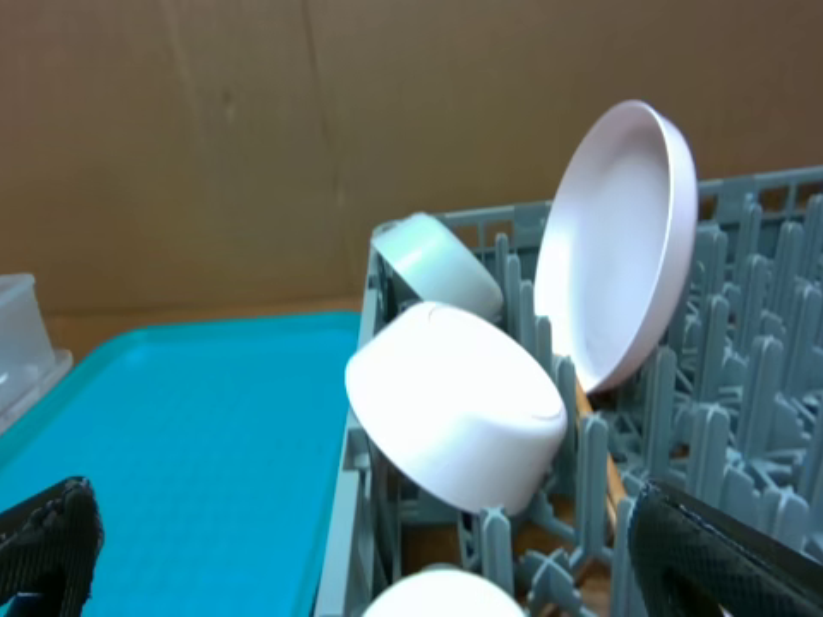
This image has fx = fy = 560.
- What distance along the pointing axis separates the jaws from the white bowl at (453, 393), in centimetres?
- 13.5 centimetres more.
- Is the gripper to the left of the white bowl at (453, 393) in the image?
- yes
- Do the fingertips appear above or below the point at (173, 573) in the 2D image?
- The fingertips appear above the point at (173, 573) in the 2D image.
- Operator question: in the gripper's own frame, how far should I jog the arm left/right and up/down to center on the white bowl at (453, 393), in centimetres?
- Move the gripper 3.9 centimetres to the right and 6.5 centimetres down.
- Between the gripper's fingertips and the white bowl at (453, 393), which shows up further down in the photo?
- The gripper's fingertips are further down in the photo.
